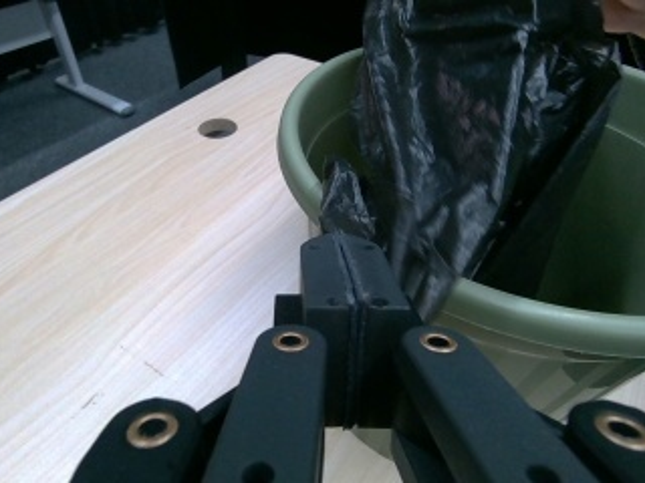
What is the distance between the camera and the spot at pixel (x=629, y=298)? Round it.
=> ~24 cm.
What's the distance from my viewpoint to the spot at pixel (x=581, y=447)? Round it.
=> ~6 cm.
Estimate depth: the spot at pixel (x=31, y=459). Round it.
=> ~27 cm.
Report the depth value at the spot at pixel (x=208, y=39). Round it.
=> ~160 cm.
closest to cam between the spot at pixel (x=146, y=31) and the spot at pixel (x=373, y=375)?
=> The spot at pixel (x=373, y=375).
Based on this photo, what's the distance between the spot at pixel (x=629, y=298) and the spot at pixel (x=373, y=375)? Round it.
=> ~22 cm.
